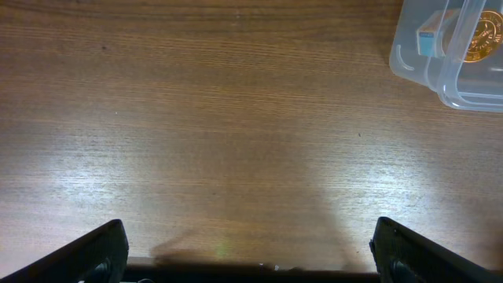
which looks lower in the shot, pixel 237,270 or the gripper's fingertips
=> Pixel 237,270.
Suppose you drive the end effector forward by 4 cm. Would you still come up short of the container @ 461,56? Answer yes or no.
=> Yes.
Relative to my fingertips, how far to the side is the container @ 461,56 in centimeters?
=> right by 13.6
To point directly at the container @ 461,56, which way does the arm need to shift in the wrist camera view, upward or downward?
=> up
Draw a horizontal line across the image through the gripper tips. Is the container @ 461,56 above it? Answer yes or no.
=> Yes.
